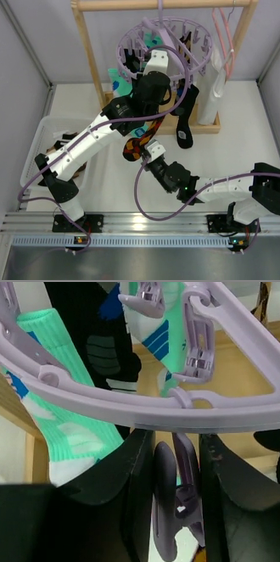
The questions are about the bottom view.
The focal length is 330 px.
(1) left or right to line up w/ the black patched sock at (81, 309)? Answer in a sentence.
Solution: To bring the tool in line with the black patched sock at (81, 309), nudge it left.
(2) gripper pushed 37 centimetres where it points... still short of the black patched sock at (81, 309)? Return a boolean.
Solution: False
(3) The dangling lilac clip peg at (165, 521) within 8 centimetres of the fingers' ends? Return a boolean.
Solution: True
